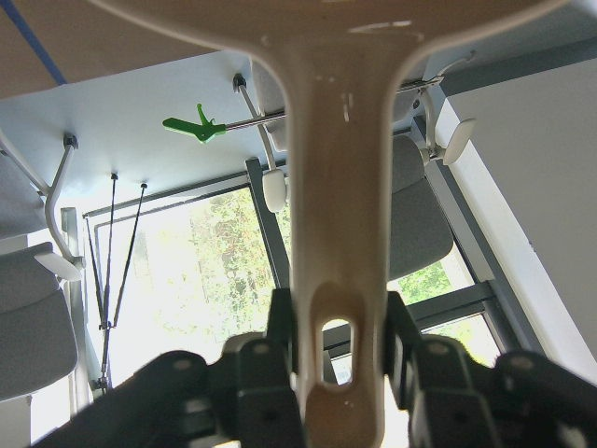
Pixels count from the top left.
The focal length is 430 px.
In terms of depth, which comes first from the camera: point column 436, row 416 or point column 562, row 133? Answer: Point column 436, row 416
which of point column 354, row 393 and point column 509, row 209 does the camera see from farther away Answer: Point column 509, row 209
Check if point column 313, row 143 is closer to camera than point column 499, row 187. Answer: Yep
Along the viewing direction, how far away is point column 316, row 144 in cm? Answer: 13.3 centimetres
